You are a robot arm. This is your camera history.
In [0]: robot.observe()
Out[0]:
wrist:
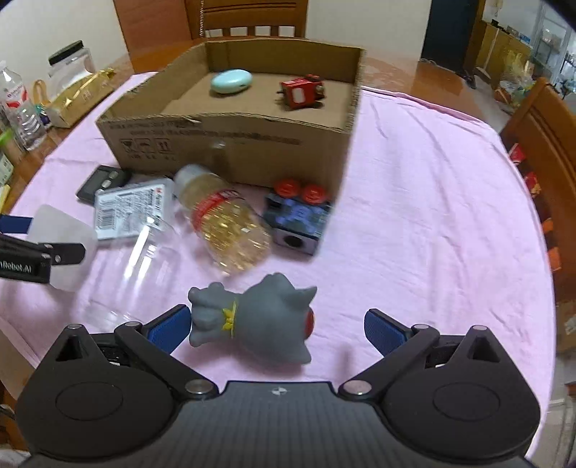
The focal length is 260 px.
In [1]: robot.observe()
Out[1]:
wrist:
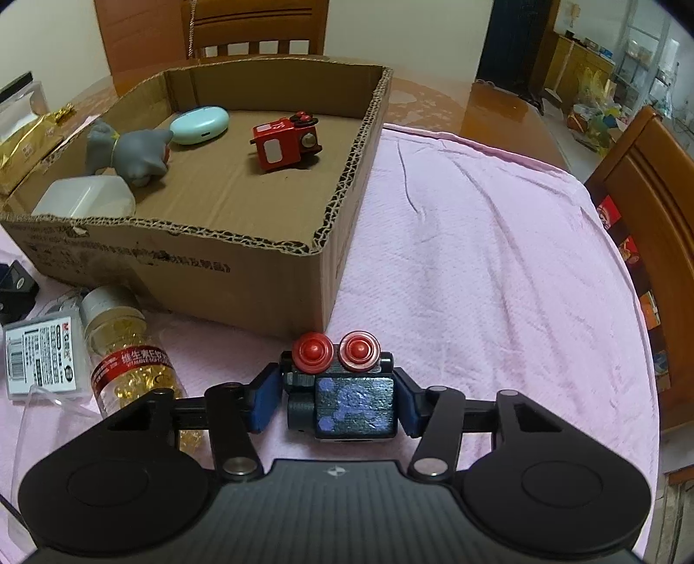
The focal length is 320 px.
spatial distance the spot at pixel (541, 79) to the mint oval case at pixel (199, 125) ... 3.77 m
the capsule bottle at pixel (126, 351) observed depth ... 0.12 m
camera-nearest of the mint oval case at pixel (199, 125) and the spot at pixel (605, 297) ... the spot at pixel (605, 297)
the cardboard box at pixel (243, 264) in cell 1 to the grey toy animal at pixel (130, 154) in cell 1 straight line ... 0.17 m
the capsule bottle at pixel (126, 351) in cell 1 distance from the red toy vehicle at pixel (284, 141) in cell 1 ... 0.17 m
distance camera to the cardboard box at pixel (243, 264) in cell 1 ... 0.12 m
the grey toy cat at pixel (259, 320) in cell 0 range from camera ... 0.12 m
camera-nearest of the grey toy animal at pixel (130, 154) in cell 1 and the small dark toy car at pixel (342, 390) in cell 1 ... the small dark toy car
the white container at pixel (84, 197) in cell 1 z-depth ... 0.16 m
